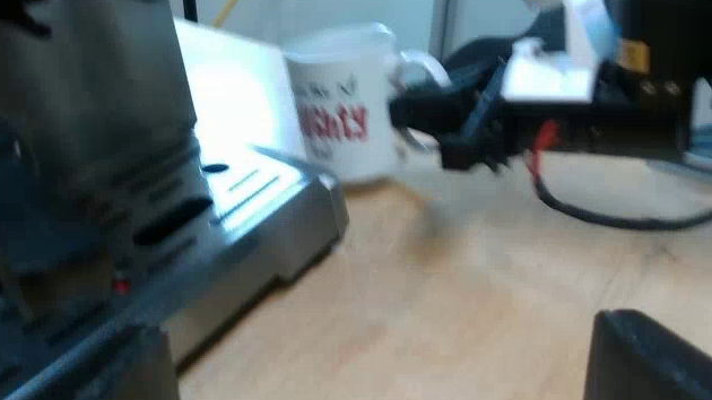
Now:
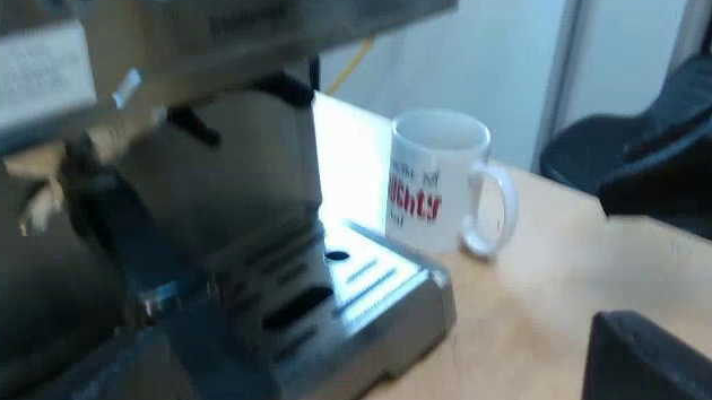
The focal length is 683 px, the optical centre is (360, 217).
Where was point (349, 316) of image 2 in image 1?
[230, 225]
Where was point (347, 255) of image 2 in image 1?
[226, 167]
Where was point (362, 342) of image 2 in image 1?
[245, 249]
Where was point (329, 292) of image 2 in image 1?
[207, 203]
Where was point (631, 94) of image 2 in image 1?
[511, 10]
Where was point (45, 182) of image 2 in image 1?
out of view
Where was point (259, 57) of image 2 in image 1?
out of view
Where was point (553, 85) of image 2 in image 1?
[436, 8]
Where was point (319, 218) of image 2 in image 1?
[194, 135]
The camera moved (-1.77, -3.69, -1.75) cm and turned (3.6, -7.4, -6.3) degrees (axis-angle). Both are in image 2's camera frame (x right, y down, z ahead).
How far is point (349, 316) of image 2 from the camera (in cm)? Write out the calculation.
Match in image 1: (230, 225)
Lens distortion: small
Corrected for the turn = (230, 225) rotated by (-3.6, 7.4, 6.3) degrees = (317, 258)
Shift in y = 258 − 316 = -58 px
Pixels from centre = 258 − 217 = 41 px
Depth = (focal length × move down − pixels from centre × move ahead) ÷ shift = (683 × (-3.69) − 41 × (-1.75)) ÷ (-58) = (-2520.27 − (-71.75)) ÷ (-58) = -2448.52 ÷ (-58) = 42.2 cm
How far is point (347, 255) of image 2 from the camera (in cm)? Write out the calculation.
Match in image 1: (226, 167)
Lens distortion: small
Corrected for the turn = (226, 167) rotated by (-3.6, 7.4, 6.3) degrees = (320, 201)
Shift in y = 201 − 255 = -54 px
Pixels from centre = 201 − 217 = -16 px
Depth = (focal length × move down − pixels from centre × move ahead) ÷ shift = (683 × (-3.69) − (-16) × (-1.75)) ÷ (-54) = (-2520.27 − 28) ÷ (-54) = -2548.27 ÷ (-54) = 47.2 cm
